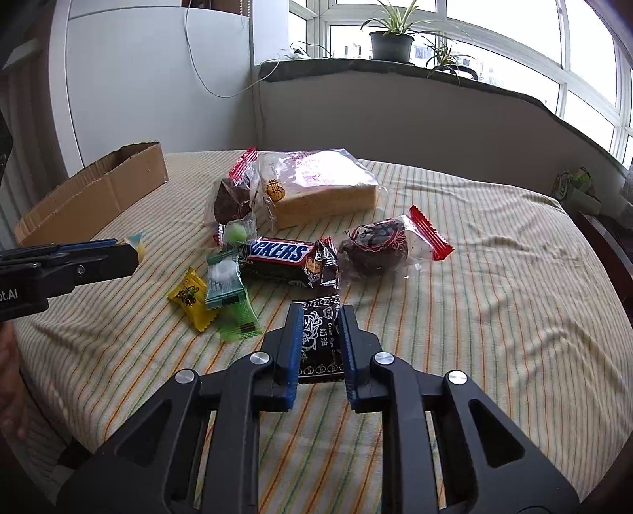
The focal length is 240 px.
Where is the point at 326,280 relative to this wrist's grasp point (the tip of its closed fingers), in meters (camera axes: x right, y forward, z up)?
(0.004, 0.019, 0.018)

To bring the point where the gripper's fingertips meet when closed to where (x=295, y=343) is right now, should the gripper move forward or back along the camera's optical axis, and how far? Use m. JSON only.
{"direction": "back", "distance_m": 0.043}

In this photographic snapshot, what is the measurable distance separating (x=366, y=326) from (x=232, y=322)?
0.078 m

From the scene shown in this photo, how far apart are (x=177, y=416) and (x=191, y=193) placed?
0.280 meters

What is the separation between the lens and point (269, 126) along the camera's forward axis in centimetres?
75.8

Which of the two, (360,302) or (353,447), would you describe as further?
(360,302)

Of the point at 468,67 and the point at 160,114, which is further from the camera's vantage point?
the point at 468,67

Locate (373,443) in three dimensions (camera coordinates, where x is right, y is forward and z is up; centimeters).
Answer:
(2.5, 8.2, -8.7)

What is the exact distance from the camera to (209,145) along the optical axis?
595 mm

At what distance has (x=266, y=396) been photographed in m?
0.063

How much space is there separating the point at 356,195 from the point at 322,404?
0.567ft

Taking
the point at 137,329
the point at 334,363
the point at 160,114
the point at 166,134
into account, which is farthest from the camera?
the point at 166,134

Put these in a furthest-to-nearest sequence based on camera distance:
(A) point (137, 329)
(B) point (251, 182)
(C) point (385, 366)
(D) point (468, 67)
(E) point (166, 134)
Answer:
1. (D) point (468, 67)
2. (E) point (166, 134)
3. (B) point (251, 182)
4. (A) point (137, 329)
5. (C) point (385, 366)

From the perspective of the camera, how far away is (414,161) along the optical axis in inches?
26.51

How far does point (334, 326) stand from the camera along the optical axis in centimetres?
11.0

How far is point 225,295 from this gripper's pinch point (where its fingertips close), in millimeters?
55

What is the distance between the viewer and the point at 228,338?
0.414ft

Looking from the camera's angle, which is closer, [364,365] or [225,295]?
[364,365]

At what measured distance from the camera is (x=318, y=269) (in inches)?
6.08

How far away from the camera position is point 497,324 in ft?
0.409

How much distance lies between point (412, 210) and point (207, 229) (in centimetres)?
17.9

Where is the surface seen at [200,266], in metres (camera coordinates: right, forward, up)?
(-0.089, 0.171, -0.012)

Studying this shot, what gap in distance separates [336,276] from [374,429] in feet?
0.307

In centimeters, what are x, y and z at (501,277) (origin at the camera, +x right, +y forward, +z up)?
(15.2, 15.8, -2.3)

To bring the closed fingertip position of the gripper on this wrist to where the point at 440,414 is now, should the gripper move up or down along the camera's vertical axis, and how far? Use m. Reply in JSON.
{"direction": "down", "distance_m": 0.017}

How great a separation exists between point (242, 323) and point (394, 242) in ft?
0.342

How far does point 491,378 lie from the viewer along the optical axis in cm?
9.7
